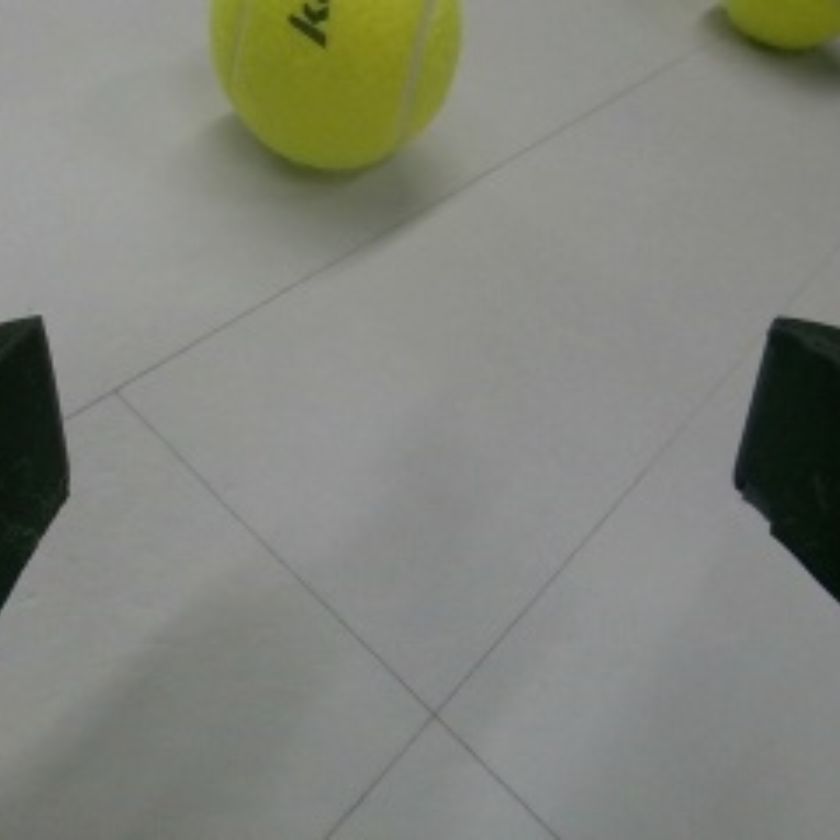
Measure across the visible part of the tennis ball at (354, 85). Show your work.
Physical size ≈ 5.7 cm
Opposite edges: (225, 85), (449, 85)
Apparent size = 449 - 225 = 224 px
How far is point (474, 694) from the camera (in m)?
0.133
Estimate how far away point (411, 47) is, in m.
0.178
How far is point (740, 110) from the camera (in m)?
0.285
